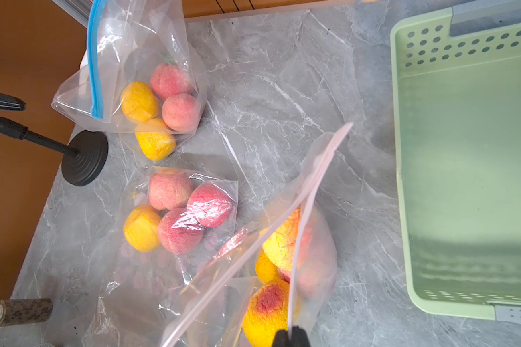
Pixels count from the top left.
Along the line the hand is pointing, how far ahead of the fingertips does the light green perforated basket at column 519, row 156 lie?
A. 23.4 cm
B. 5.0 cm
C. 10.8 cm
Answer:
A
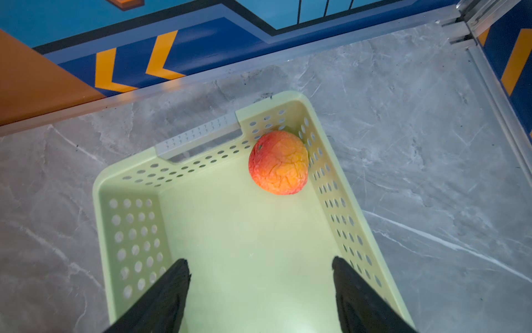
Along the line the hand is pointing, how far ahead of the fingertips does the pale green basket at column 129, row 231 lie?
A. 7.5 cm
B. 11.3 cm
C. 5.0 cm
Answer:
A
